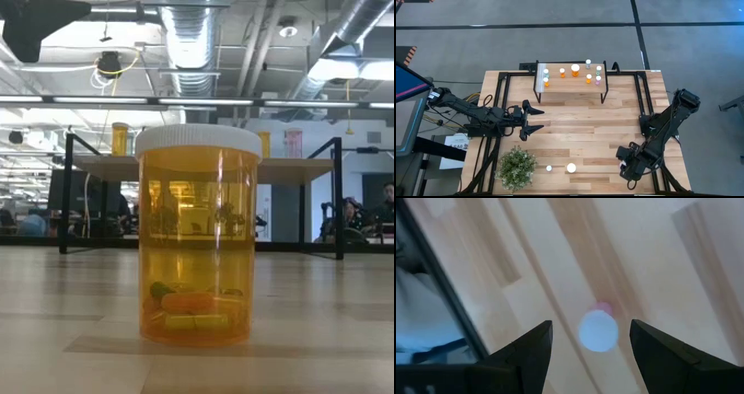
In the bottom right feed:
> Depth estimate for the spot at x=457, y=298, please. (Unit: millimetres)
Estimated at 219 mm.
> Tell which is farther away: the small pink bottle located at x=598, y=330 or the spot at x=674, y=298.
The spot at x=674, y=298 is further.
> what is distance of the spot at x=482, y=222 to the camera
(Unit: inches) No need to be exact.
Looks like 8 in.
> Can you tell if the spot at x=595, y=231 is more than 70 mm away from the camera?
yes
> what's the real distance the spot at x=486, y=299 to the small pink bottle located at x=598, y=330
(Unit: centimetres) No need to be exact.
14 cm or so.
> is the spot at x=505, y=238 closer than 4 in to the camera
no
